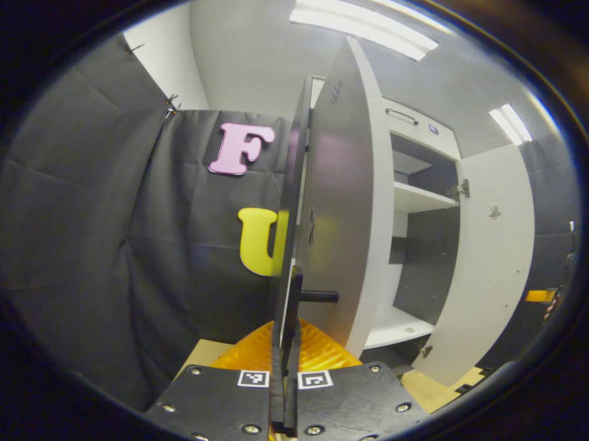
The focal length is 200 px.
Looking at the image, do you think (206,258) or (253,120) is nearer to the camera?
(206,258)

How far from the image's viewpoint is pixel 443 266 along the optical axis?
32.2cm

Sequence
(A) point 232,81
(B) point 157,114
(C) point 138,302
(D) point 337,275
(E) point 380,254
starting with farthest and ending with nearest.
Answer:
(A) point 232,81
(B) point 157,114
(C) point 138,302
(D) point 337,275
(E) point 380,254

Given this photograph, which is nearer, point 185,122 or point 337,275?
point 337,275

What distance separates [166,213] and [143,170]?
0.889 ft

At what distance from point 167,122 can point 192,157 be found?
1.037ft

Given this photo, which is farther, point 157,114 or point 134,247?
point 157,114

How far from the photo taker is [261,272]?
697 millimetres

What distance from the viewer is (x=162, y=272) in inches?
24.19

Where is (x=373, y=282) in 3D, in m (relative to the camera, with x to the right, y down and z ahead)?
(0.048, 0.042, 0.107)

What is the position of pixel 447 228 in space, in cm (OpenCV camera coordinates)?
(33.7, 1.8, 33.4)

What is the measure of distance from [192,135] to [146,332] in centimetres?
105.6

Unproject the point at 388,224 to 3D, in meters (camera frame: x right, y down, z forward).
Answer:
(0.058, 0.003, 0.112)

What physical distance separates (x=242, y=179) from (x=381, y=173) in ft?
2.27

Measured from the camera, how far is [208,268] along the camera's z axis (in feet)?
2.15

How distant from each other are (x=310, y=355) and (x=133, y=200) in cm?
89.1

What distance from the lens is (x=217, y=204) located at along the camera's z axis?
70.0 centimetres

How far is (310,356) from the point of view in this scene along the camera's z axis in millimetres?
79

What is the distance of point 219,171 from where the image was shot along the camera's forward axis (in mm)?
728

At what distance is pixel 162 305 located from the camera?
0.59 metres

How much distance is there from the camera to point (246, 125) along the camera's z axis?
30.58 inches

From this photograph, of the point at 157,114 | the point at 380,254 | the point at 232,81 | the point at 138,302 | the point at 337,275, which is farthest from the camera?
the point at 232,81

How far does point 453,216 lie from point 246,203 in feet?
2.18
